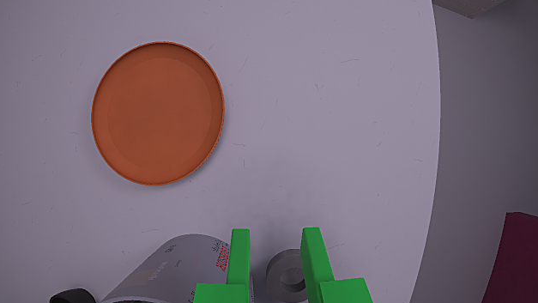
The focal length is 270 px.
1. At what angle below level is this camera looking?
87 degrees
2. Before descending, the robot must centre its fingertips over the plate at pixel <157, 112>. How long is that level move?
14.8 cm
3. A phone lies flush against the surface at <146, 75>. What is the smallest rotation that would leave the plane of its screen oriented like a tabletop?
0 degrees
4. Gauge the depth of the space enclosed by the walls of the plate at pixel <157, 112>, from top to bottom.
1.3 cm
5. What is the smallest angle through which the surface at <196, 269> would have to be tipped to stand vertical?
2 degrees
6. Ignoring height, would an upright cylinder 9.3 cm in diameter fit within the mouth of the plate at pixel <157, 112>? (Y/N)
Y
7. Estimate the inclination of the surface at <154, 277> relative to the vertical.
2 degrees
